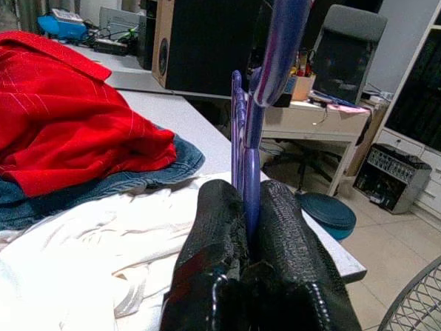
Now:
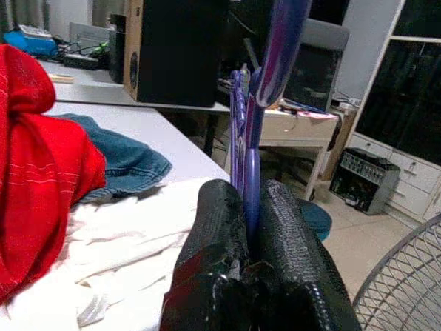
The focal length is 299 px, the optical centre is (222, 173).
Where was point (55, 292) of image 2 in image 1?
[93, 283]
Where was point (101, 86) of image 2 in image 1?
[129, 72]
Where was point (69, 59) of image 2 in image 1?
[98, 44]
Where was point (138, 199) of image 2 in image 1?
[171, 191]
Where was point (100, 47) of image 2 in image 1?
[129, 32]
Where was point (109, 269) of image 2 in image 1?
[143, 261]
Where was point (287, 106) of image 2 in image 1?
[316, 98]
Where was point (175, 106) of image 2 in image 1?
[203, 94]
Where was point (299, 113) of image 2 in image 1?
[329, 106]
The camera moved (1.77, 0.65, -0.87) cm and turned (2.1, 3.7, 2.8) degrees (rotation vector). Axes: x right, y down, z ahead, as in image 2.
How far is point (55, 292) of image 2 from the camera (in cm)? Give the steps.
In image 1: (93, 283)
Lens distortion: small
Without the rotation = (93, 283) rotated by (-2.1, -3.7, -2.8) degrees = (73, 306)
Shift in x = 73 - 55 = 18 px
Pixels from centre = 73 - 222 = -149 px
Depth = (focal length * move right - pixels from centre * move ahead) / shift = (299 * 1.77 - (-149) * (-0.87)) / 18 = (529.23 - 129.63) / 18 = 399.6 / 18 = 22.2 cm
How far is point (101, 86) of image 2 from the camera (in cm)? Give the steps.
In image 1: (129, 72)
Lens distortion: small
Without the rotation = (129, 72) rotated by (-2.1, -3.7, -2.8) degrees = (104, 87)
Shift in x = 104 - 101 = 3 px, too small to triangulate
Depth by eye ~ 102.0 cm
